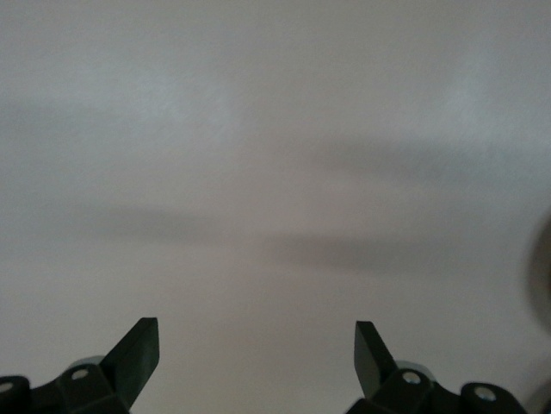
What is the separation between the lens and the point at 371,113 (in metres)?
0.290

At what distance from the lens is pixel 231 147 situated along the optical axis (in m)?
0.298

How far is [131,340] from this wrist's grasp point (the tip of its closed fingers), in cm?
6.1

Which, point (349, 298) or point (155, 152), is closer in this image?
point (155, 152)

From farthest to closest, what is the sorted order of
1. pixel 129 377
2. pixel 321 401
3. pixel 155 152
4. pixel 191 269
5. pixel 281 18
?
pixel 321 401, pixel 191 269, pixel 155 152, pixel 281 18, pixel 129 377

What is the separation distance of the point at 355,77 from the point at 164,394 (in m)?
0.369

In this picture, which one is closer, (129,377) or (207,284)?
(129,377)

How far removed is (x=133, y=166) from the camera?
11.92 inches

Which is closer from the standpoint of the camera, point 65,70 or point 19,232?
point 65,70

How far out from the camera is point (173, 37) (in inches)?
10.95

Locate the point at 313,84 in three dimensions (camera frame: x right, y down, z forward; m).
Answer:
(0.031, -0.108, 0.286)

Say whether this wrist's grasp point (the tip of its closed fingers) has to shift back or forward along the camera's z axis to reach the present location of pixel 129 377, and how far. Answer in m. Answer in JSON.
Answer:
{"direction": "back", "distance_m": 0.043}

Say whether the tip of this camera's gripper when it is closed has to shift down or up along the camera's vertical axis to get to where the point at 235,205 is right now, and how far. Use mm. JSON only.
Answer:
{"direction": "up", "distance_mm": 67}

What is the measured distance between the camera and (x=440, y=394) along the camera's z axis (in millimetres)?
103

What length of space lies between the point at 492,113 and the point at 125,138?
32.6 centimetres

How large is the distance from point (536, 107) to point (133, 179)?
1.191 ft

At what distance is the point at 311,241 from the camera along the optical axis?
1.039ft

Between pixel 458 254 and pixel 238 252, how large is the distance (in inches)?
8.31

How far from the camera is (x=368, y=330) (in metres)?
0.137

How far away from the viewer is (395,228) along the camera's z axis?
31.3 cm

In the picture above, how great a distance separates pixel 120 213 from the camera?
31.2 centimetres

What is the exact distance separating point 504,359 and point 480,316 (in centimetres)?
5.7

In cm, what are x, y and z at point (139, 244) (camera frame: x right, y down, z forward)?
(-13.2, 3.2, 31.8)

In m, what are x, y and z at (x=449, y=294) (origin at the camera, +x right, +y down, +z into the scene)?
(0.169, 0.083, 0.327)

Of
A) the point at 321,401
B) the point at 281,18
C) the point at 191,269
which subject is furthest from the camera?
the point at 321,401

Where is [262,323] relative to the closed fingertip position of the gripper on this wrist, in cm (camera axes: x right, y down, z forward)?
(-0.6, 5.1, 17.2)

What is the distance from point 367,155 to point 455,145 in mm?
79
